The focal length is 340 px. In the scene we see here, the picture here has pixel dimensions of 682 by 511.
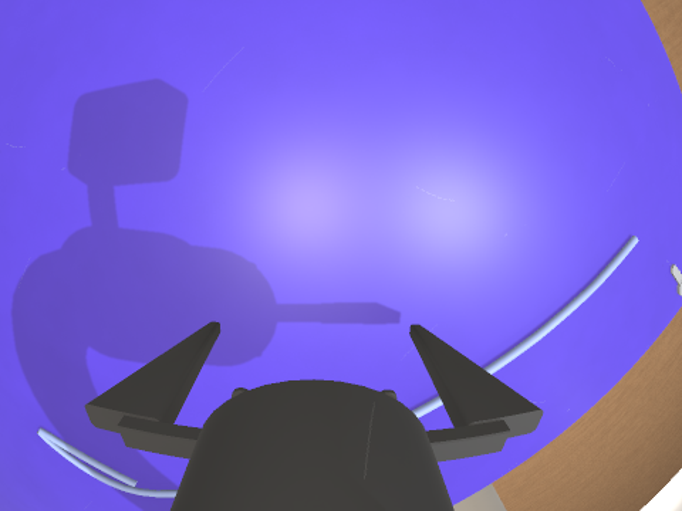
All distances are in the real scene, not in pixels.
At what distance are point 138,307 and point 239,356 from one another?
59 mm

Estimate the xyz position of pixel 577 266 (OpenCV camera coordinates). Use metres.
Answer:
(0.145, 0.006, 0.174)

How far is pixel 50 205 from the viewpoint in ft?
0.436

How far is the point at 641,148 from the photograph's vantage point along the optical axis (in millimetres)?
162

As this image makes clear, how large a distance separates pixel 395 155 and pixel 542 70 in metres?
0.102

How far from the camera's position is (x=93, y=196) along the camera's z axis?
0.446 feet

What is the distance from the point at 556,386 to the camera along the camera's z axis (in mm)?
196

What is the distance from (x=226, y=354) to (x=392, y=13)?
0.188m

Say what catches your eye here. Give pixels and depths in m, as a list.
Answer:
- key (681, 280): 0.192 m

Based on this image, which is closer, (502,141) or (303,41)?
(303,41)

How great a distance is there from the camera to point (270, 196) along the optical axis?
147 mm

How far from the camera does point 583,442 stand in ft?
4.085

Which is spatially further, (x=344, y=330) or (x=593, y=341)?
(x=593, y=341)

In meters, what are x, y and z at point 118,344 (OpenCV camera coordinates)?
(-0.122, 0.050, 0.155)

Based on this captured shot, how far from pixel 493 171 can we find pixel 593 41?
4.87 inches

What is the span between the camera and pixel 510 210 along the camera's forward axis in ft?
0.527

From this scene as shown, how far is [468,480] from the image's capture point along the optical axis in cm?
21.0
